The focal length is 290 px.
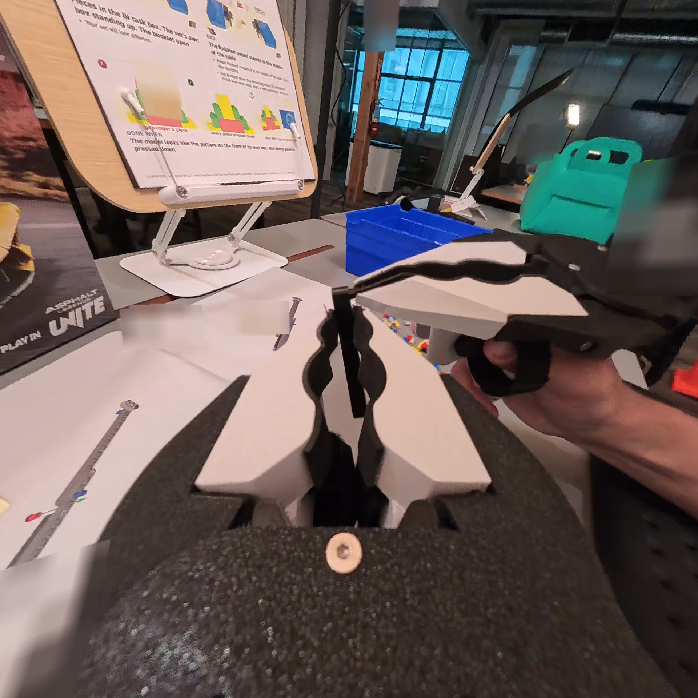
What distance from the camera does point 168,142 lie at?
315 mm

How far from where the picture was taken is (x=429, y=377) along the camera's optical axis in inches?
3.76

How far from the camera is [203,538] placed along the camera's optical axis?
5.5 centimetres

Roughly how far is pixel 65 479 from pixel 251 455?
0.215 meters

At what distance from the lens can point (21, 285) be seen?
0.822 feet

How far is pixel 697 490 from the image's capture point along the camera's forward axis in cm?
20.2

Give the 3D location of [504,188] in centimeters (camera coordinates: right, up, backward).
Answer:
(158.4, 164.3, -299.1)

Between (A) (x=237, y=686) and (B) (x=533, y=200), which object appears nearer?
(A) (x=237, y=686)

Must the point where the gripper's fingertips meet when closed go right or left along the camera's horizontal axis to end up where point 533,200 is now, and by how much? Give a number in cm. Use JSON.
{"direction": "right", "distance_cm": 70.1}

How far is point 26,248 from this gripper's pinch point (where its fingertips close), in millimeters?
296

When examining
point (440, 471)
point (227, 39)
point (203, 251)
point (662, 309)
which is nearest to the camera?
point (440, 471)

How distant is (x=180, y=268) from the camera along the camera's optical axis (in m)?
0.459

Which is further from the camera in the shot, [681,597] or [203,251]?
[203,251]

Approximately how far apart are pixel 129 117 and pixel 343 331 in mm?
339

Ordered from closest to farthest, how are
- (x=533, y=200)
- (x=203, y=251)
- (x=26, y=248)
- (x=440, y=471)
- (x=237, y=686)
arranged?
(x=237, y=686) < (x=440, y=471) < (x=26, y=248) < (x=203, y=251) < (x=533, y=200)

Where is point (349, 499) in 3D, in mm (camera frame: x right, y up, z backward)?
(1, -108, -210)

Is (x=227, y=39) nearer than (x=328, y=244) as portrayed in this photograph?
Yes

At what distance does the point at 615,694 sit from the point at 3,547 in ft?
0.881

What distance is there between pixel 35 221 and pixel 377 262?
1.354ft

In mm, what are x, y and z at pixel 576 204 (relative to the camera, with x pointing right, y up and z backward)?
(816, 520, -1053)

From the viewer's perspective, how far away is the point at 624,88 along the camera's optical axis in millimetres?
4914

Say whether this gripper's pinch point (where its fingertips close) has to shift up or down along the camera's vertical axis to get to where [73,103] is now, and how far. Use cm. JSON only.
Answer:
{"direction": "up", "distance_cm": 20.1}

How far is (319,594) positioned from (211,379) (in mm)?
255

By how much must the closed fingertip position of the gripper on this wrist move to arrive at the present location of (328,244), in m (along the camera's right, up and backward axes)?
(-0.048, 0.224, -0.517)

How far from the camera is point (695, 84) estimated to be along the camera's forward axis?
15.169 feet

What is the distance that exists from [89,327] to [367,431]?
370 mm

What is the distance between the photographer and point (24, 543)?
0.167m
